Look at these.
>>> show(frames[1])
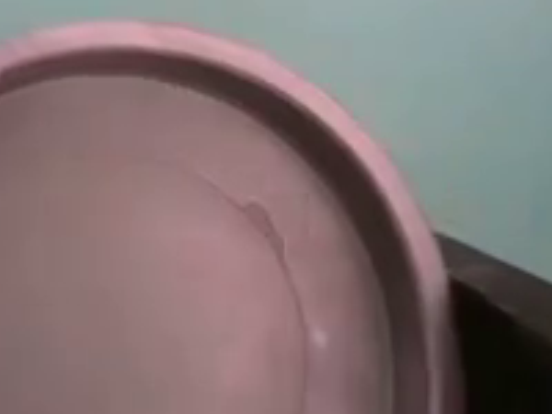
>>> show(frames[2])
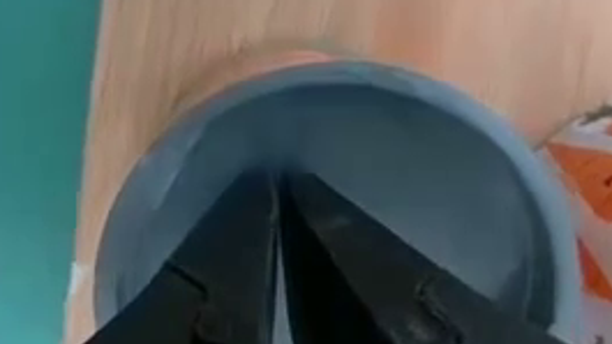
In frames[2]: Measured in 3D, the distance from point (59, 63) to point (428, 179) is 11.3 centimetres.
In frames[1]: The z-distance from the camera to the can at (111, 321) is 8.9 centimetres.
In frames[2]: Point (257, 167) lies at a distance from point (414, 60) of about 4.9 centimetres.
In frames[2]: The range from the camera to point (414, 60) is 15.0 centimetres.
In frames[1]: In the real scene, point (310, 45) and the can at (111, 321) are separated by 11.5 centimetres, point to point.
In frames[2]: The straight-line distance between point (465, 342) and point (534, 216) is 5.9 centimetres.
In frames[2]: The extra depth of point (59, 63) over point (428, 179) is 7.1 centimetres.
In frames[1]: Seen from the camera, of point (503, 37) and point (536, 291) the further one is point (503, 37).
